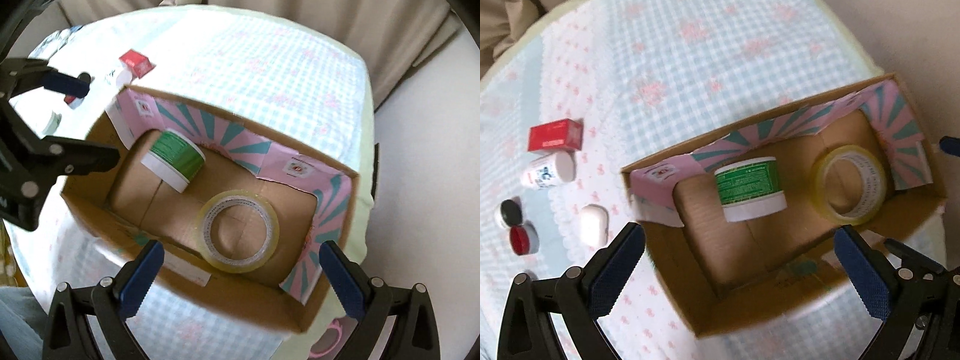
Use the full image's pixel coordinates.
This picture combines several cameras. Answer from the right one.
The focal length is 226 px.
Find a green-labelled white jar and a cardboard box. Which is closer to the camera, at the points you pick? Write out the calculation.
Green-labelled white jar: at (750, 188), depth ≈ 17.7 cm
Cardboard box: at (817, 289), depth ≈ 14.6 cm
Comparison: 14.6 < 17.7
Closer to the camera: cardboard box
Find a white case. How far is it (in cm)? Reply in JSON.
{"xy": [593, 225], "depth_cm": 21.7}
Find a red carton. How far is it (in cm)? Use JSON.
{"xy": [554, 135], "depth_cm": 20.7}
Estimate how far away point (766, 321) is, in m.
0.137
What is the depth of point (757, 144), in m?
0.215
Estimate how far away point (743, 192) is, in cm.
17.7
